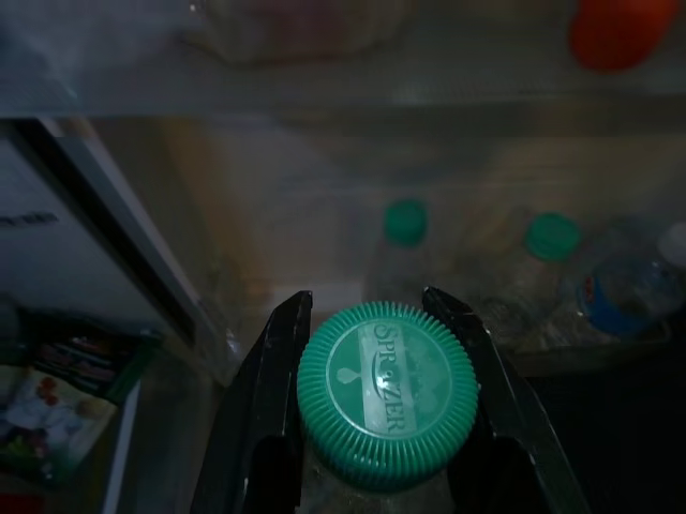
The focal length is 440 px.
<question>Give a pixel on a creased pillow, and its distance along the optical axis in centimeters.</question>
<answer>No creased pillow visible.</answer>
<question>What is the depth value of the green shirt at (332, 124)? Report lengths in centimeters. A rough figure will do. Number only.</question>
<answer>No green shirt visible.</answer>
<question>Report the depth value at the green cap at (386, 394). Report lengths in centimeters. A rough figure will do. Number only.</question>
<answer>7</answer>
<question>distance the spot at (420, 360) and the spot at (220, 448)
Report lengths in centimeters. A rough figure will do. Number only.</question>
<answer>3</answer>
